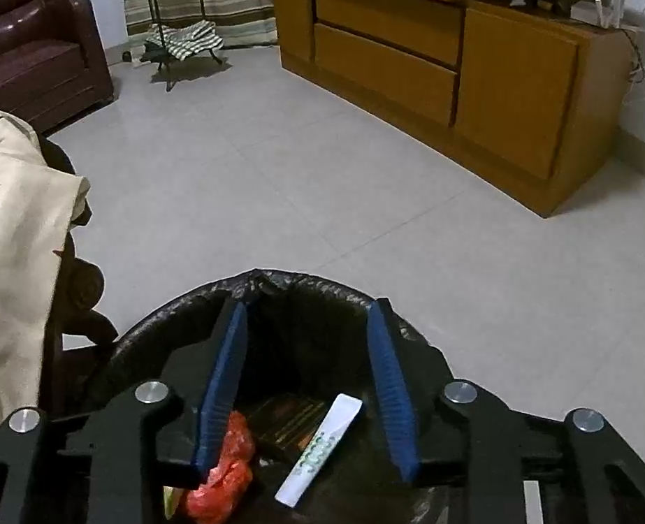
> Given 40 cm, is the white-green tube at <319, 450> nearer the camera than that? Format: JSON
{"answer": true}
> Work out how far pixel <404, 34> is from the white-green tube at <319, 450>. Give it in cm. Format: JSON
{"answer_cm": 116.2}
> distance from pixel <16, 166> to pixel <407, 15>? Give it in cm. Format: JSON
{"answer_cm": 112.3}
